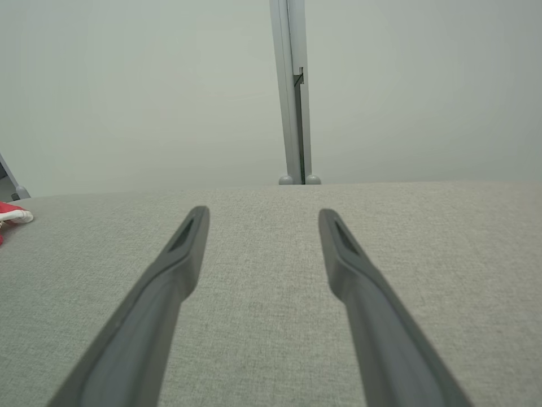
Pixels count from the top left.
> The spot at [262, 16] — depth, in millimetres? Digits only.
554
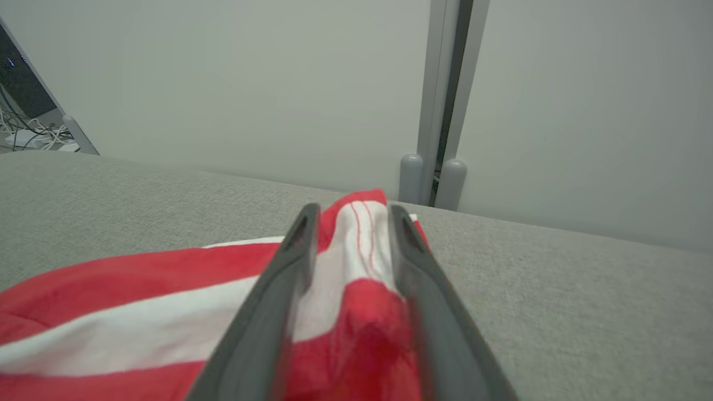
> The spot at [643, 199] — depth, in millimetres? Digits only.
385
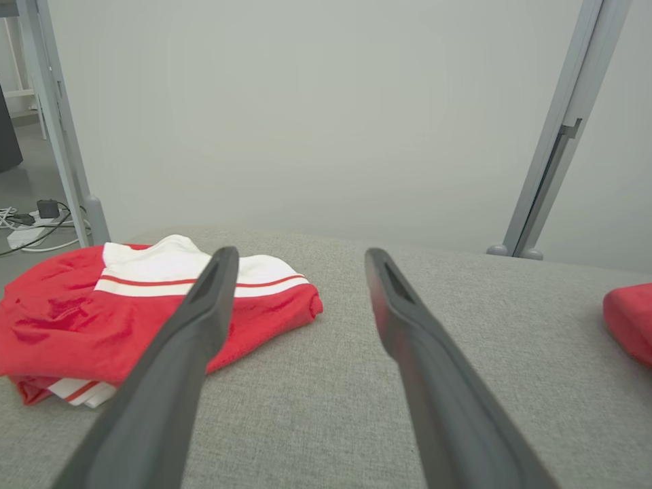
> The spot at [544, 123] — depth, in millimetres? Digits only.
594
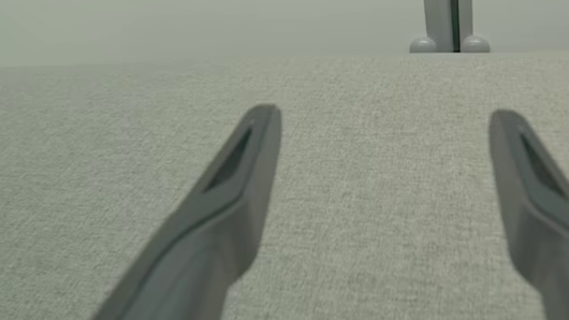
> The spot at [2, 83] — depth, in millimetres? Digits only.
538
